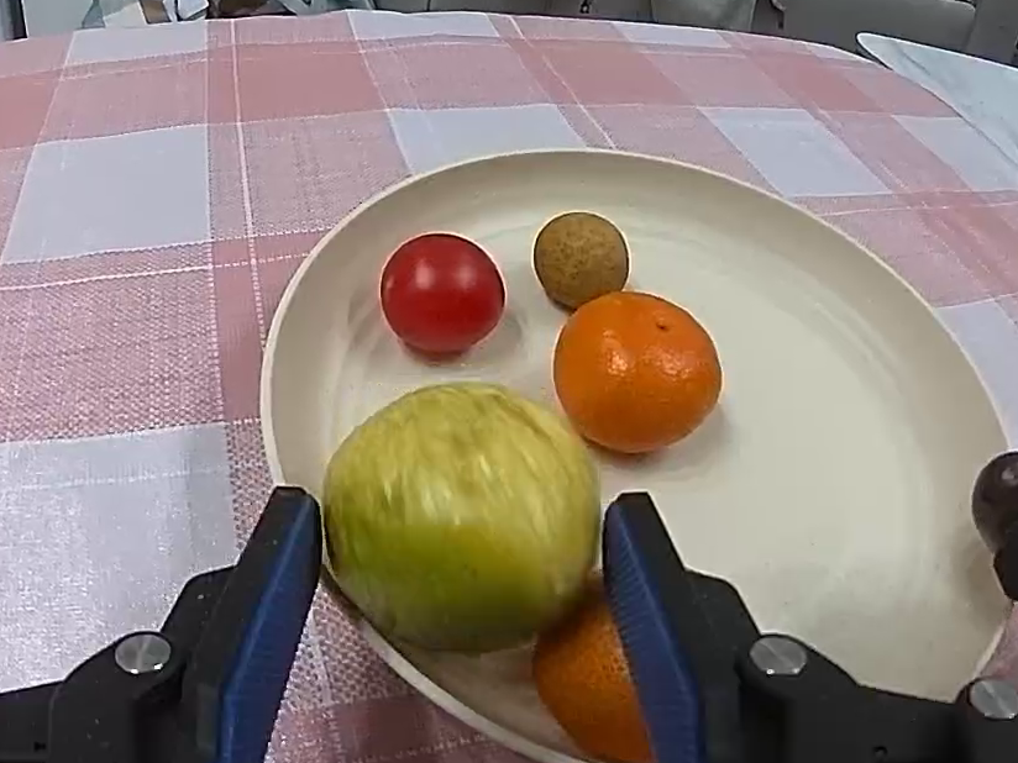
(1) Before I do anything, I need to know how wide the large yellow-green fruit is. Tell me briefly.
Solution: Looks like 4.3 centimeters.
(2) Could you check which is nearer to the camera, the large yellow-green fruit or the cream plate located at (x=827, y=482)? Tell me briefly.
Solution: It looks like the large yellow-green fruit is nearer.
